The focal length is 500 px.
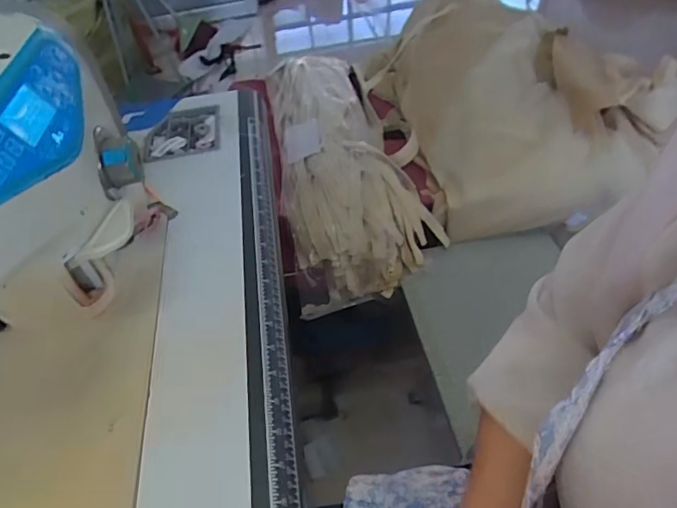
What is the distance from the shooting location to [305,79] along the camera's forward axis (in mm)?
1062

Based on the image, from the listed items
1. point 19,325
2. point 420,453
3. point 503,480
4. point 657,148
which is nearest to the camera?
point 503,480

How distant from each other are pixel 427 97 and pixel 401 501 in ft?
2.589

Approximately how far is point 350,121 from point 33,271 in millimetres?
684

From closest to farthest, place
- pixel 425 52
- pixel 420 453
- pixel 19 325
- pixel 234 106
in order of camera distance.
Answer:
1. pixel 19 325
2. pixel 234 106
3. pixel 425 52
4. pixel 420 453

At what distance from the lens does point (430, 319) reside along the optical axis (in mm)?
773

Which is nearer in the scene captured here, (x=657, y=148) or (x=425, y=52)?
(x=657, y=148)

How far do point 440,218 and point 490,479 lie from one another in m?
0.588

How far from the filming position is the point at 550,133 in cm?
82.8

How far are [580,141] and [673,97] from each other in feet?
0.515

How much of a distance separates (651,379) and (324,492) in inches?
37.92

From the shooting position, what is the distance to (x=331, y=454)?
111.9 centimetres

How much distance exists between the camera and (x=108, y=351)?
0.489m

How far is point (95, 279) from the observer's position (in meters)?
0.448

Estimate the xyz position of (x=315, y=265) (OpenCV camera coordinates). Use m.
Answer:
(-0.036, 0.018, 0.796)

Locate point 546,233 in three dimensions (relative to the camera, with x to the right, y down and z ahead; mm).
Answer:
(363, -35, 874)

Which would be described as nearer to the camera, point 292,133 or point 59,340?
point 59,340

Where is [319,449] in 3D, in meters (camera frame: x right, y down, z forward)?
(-0.043, 0.436, 1.114)

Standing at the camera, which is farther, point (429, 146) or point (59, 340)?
point (429, 146)

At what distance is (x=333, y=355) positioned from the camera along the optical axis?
1145 millimetres

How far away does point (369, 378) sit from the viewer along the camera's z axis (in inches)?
46.83

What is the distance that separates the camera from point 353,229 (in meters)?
0.789

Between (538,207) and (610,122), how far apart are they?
0.181 m
